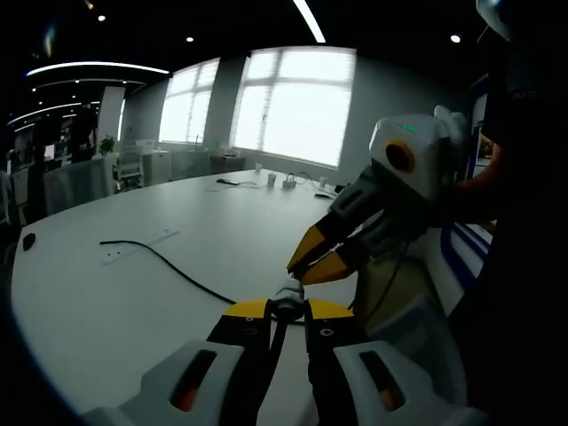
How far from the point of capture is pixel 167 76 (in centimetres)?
314.0

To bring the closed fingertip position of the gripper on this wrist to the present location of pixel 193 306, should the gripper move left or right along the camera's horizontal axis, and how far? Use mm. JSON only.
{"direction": "left", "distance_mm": 195}

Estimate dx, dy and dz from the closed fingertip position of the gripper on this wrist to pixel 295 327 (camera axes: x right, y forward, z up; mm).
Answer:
(13, 209, -162)

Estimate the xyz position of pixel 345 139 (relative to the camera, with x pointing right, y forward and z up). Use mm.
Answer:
(761, 2214, 978)

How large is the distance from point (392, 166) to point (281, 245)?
529 mm

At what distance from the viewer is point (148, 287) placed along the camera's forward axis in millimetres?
314

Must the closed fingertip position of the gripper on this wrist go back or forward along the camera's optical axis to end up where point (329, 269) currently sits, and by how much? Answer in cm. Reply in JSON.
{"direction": "forward", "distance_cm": 3.9}

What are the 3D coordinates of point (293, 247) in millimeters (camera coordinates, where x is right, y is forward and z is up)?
(22, 631, -108)

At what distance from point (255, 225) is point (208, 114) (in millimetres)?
3193

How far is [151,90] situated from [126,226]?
19.117ft

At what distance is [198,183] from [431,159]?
1311mm

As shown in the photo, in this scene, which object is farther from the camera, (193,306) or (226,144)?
(226,144)

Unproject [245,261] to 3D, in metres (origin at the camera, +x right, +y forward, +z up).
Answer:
(-0.117, 0.509, -0.130)

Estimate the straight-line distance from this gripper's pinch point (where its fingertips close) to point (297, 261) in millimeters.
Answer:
60

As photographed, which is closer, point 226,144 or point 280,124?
point 280,124

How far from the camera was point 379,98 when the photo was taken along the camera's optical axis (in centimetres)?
185.8

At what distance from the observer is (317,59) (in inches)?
79.97

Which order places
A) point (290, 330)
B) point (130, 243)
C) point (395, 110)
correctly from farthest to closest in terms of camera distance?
point (395, 110) > point (130, 243) > point (290, 330)

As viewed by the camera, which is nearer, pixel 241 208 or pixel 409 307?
pixel 409 307

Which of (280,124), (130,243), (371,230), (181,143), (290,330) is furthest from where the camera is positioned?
(181,143)

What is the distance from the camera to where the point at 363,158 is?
218.5 cm

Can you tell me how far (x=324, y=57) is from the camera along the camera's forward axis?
1983 mm

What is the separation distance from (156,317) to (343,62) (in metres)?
3.056

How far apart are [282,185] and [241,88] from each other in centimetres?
230.3

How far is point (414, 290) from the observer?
1.719 m

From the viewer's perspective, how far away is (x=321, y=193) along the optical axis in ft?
5.004

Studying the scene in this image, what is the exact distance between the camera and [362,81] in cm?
187.1
